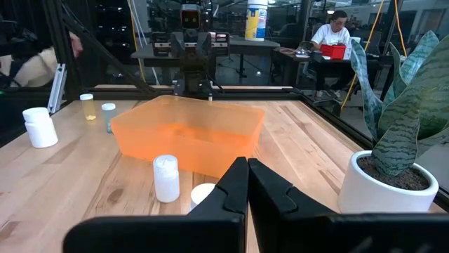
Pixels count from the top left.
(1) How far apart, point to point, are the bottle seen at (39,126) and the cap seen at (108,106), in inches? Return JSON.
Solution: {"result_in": 5}
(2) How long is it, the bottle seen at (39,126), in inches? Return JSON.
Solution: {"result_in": 3}
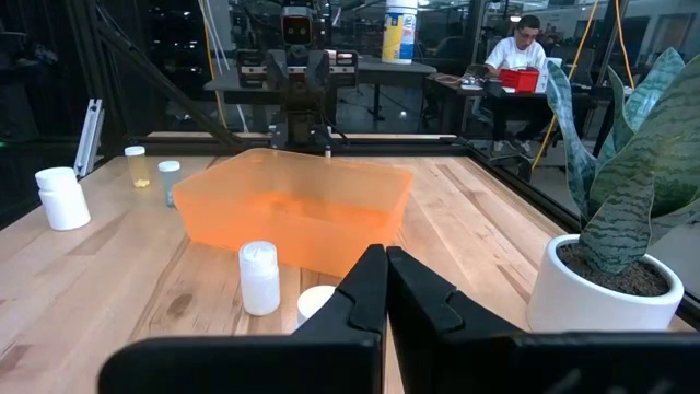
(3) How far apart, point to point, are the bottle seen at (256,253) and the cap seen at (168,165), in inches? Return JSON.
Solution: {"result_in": 11}
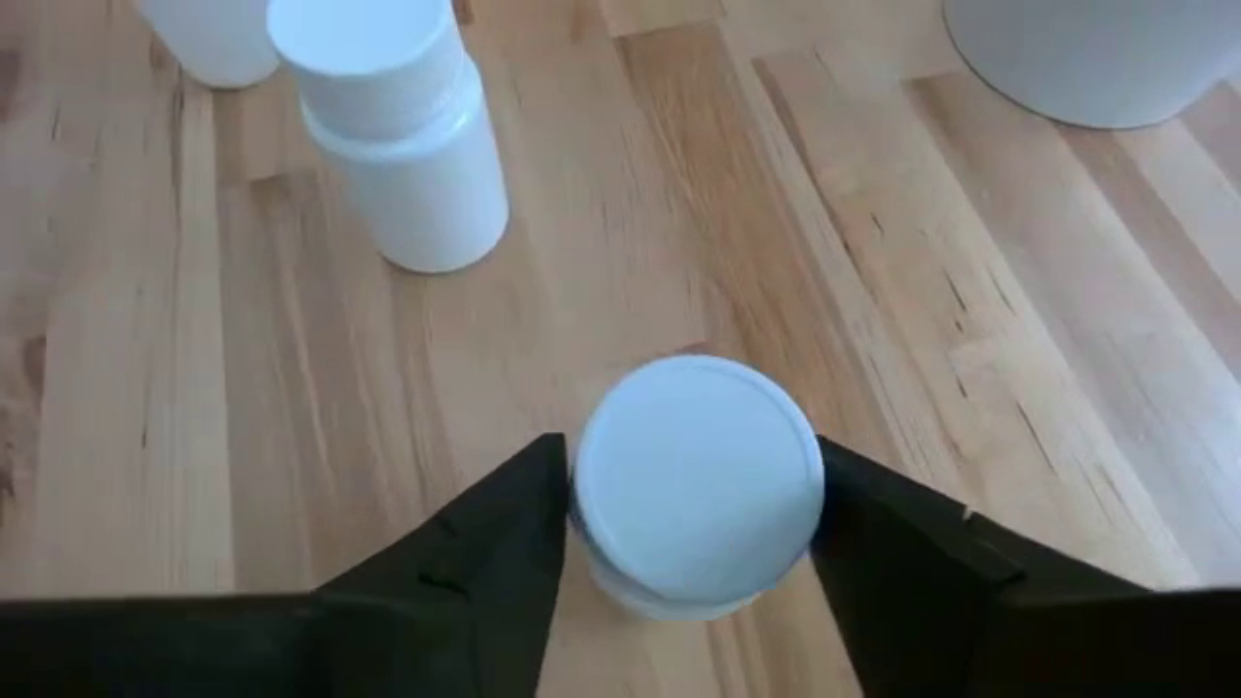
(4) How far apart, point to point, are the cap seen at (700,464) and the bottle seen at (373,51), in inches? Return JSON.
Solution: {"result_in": 4}
